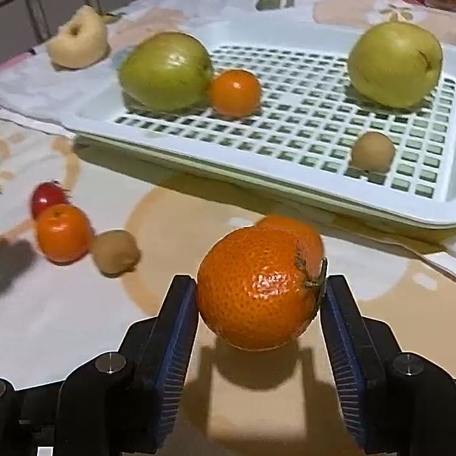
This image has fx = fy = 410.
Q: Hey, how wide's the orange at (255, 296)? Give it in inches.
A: About 1.3 inches.
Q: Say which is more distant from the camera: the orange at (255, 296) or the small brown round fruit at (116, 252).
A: The small brown round fruit.
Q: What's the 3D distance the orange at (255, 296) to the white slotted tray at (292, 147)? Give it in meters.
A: About 0.192 meters.
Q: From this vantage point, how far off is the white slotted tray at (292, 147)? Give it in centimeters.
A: About 28.8 centimeters.
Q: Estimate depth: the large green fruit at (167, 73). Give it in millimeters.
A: About 299 millimeters.
